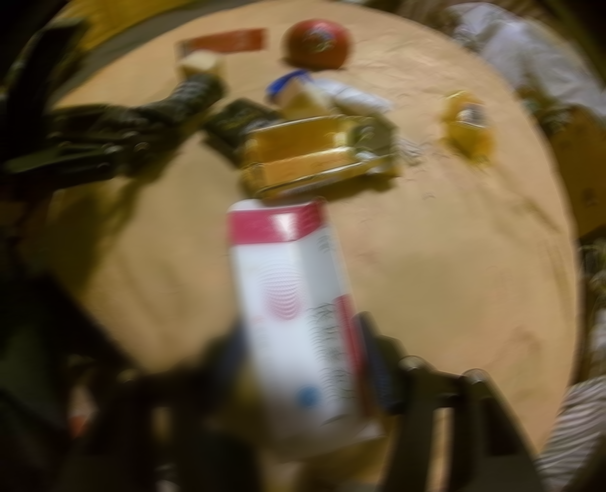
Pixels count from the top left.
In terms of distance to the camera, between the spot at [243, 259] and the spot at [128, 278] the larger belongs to the spot at [128, 278].
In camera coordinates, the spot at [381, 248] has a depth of 15.4 centimeters.
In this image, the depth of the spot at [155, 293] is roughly 13.9 centimeters.
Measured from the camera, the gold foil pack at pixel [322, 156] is 14.3 centimeters away.
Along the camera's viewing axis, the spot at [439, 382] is 6.7 centimeters out.
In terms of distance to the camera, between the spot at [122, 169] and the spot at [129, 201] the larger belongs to the spot at [129, 201].
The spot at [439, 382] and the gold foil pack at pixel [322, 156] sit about 14.3 centimeters from each other.
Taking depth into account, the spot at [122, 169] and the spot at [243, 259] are 12.3 centimeters apart.
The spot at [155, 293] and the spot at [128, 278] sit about 3.1 centimeters from each other.
